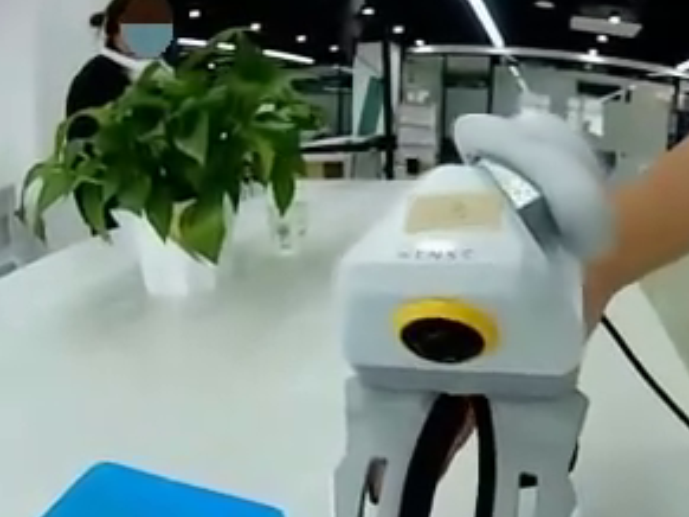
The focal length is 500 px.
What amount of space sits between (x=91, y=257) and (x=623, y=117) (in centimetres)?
576.0

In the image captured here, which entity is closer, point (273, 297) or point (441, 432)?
point (441, 432)

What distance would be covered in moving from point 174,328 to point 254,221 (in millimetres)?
588

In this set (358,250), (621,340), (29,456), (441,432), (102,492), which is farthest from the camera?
(621,340)

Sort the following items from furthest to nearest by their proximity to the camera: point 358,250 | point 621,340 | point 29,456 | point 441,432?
point 621,340, point 29,456, point 441,432, point 358,250

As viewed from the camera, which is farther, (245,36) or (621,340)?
(245,36)

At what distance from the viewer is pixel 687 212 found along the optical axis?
19.3 centimetres

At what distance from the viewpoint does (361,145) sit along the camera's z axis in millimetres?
2001

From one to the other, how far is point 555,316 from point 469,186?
43 mm

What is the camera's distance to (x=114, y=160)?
0.546 meters

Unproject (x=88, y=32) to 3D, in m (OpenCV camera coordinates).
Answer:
(-1.749, -1.591, 2.818)

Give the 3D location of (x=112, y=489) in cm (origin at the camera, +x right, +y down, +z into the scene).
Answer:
(-13.1, 11.5, 23.0)

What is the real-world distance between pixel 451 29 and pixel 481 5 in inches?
20.77

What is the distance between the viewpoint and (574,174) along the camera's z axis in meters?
0.125

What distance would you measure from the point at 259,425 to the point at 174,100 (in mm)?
417

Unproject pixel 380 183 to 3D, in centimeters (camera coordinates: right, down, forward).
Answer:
(11.5, -25.5, 168.9)

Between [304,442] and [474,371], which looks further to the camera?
[304,442]

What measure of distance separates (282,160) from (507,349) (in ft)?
1.670

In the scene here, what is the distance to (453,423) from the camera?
0.168m

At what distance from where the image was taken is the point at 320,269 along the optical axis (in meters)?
0.733

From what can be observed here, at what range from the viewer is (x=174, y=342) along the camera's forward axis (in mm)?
510

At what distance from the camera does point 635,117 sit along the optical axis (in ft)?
16.393

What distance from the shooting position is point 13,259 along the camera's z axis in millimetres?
2243
